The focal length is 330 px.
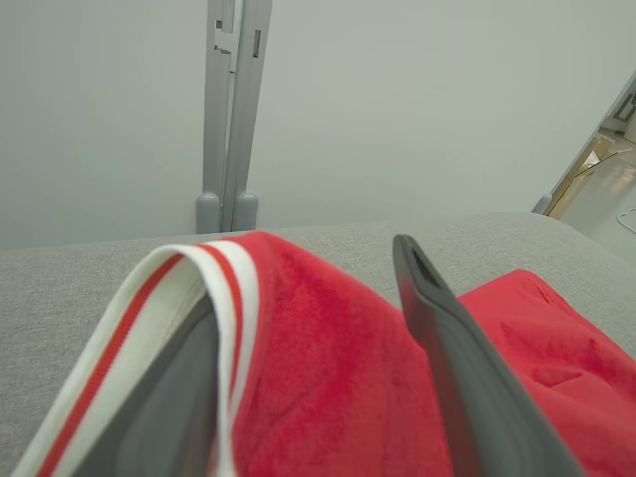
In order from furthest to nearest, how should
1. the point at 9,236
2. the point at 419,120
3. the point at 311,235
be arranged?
the point at 419,120
the point at 9,236
the point at 311,235

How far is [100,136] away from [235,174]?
199 mm

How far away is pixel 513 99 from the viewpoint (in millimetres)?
682

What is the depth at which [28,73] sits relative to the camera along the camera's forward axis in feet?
1.177

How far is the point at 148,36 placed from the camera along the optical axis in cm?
38.3

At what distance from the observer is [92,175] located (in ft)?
1.511

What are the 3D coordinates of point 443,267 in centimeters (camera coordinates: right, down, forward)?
(12.6, 3.0, 32.4)

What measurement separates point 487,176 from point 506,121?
0.147 meters

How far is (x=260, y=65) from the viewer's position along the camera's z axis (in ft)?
1.490

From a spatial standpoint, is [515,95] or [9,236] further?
[515,95]

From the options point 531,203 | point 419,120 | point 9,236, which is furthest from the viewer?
point 531,203

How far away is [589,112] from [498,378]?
1.078 meters

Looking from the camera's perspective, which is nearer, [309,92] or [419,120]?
[309,92]

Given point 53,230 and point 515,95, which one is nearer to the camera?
point 53,230

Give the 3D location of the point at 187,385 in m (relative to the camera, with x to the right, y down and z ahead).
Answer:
(-0.025, 0.028, 0.062)

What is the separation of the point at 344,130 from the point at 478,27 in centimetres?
29.4

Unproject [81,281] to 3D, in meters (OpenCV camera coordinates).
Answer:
(-0.160, 0.029, 0.216)

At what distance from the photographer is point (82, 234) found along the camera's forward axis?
0.509 metres

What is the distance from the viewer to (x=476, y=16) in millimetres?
529

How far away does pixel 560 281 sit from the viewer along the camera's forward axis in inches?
14.34

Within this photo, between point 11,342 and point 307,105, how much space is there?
0.468 metres

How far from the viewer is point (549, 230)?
0.494 m

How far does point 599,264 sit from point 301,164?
1.575ft
